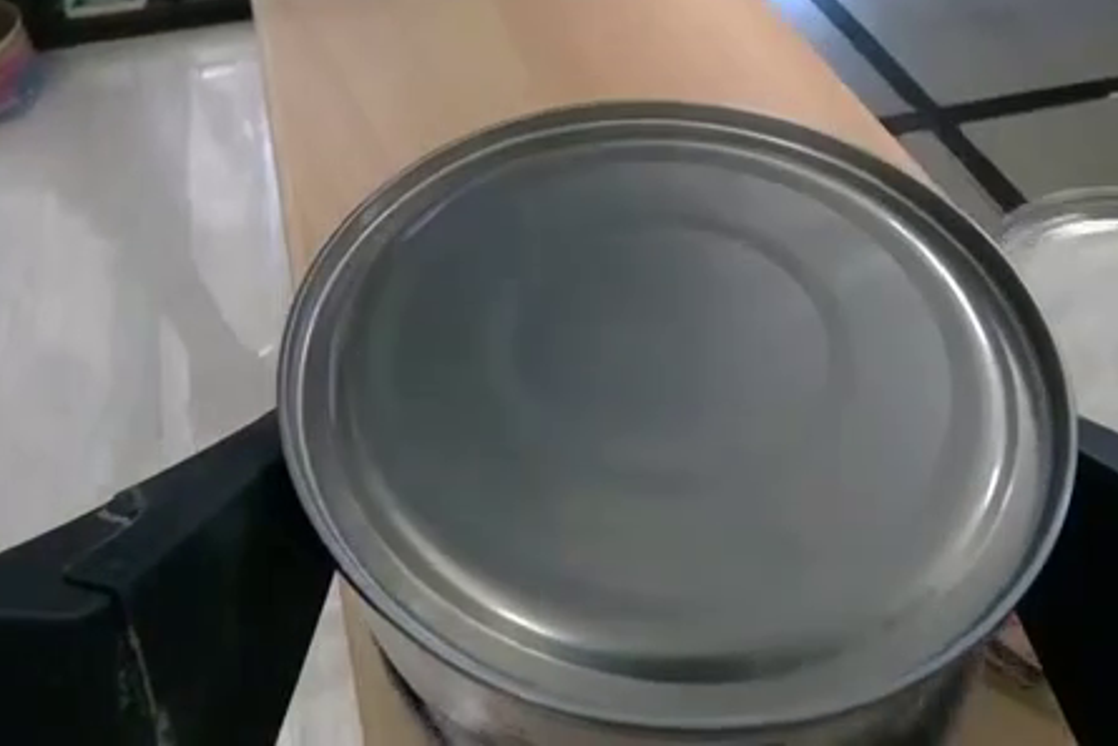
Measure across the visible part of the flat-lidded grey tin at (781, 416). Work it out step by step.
Physical size ~ 8.2 cm
Endpoints: (282, 416), (1071, 416)
Apparent size = 1071 - 282 = 789 px
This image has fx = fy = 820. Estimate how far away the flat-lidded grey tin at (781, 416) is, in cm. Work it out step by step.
Distance = focal length * physical size / apparent size = 820 * 8.2 / 789 = 8.5 cm
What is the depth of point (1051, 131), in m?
1.880
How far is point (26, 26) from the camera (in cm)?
51.1
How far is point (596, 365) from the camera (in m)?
0.093
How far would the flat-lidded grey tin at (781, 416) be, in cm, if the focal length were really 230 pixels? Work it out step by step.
Distance = focal length * physical size / apparent size = 230 * 8.2 / 789 = 2.4 cm
